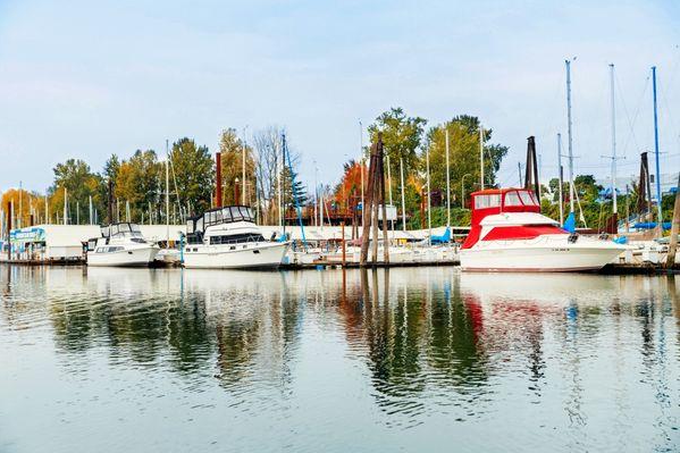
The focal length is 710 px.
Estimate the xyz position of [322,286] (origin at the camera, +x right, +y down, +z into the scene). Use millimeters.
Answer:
(-1021, 3606, 42252)

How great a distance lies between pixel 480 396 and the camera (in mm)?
14599

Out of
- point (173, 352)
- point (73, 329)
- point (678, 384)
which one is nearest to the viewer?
point (678, 384)

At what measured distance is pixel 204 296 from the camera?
120 feet

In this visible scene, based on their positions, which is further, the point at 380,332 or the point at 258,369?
the point at 380,332

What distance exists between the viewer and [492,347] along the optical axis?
1985cm

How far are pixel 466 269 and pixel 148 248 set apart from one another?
34318 mm

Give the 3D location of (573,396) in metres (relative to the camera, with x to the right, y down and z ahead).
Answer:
(4.85, 3.53, 14.63)

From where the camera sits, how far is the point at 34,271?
7060 cm

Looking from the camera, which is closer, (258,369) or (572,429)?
(572,429)

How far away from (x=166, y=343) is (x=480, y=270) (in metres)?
34.8

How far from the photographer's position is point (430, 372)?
1672 centimetres

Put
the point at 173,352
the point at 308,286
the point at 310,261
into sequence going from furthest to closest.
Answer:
the point at 310,261 > the point at 308,286 > the point at 173,352

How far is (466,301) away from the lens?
107 feet

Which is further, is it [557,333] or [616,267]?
[616,267]

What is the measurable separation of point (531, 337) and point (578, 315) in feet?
19.4

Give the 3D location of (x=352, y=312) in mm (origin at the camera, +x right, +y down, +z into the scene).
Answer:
(508, 3511, 28691)

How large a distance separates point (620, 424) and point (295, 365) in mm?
8231

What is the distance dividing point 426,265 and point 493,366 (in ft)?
158

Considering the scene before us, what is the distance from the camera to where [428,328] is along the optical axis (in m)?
23.7

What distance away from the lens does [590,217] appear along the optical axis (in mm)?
75459

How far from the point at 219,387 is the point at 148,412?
202cm

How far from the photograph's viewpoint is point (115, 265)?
7348cm
